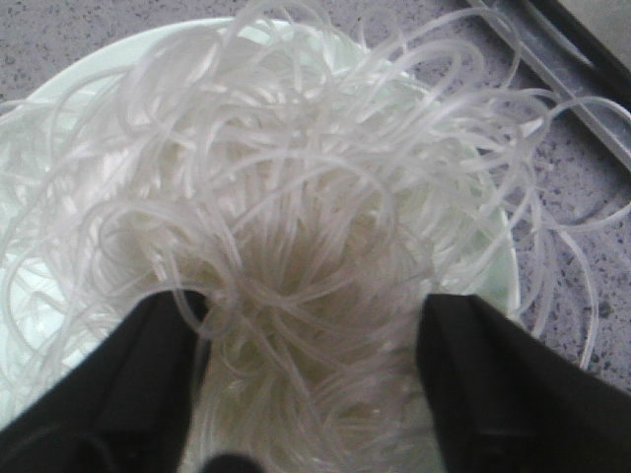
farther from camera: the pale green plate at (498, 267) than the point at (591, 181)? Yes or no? No.
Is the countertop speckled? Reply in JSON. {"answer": "yes"}
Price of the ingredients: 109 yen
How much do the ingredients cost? 109 yen
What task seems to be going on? Picking up thin noodles
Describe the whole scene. A tangled heap of thin, translucent noodle-like strands sits on a pale green dish on a speckled grey surface. Blurry dark gripper fingers reach in from the bottom of the view. A metallic edge is visible in the top right corner.
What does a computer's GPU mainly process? Graphics and images
